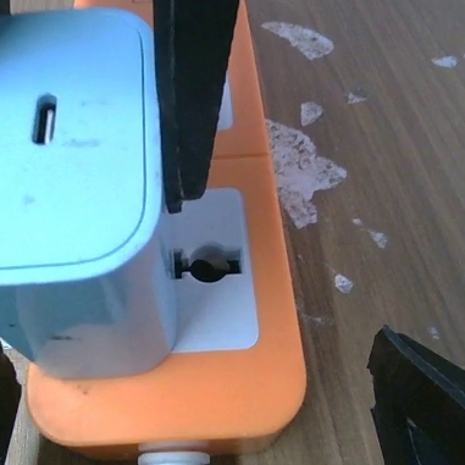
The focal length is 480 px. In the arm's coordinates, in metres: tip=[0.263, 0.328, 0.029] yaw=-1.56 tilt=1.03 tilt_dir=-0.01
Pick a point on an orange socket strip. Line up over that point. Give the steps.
Orange socket strip: at (220, 403)
Spot straight below the gripper: (193, 364)
Gap right in the picture ≈ 0.004 m
Gap up in the picture ≈ -0.009 m
Picture right, in the arm's axes = (cos(yaw), sin(yaw)) = (cos(-1.56), sin(-1.56)) = (0.011, -1.000)
Picture up, in the arm's axes = (-sin(yaw), cos(yaw)) = (1.000, 0.011)
Move = gap right × picture right + gap up × picture up = 0.004 × (0.011, -1.000) + (-0.009) × (1.000, 0.011) = (-0.009, -0.004) m
Target = tip + move = (0.263, 0.328) + (-0.009, -0.004) = (0.254, 0.324) m
Distance to move = √((-0.009)² + (-0.004)²) = 0.010 m
Already lined up (within 0.02 m)? 0.010 < 0.02, so yes
